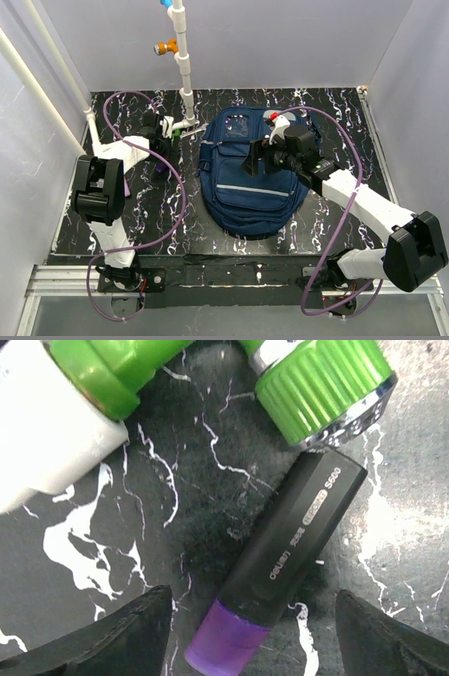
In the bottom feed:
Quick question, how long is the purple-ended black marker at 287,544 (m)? 0.104
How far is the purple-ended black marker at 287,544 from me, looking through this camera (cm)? 14.1
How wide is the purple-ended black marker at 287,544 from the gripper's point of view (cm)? 2.5
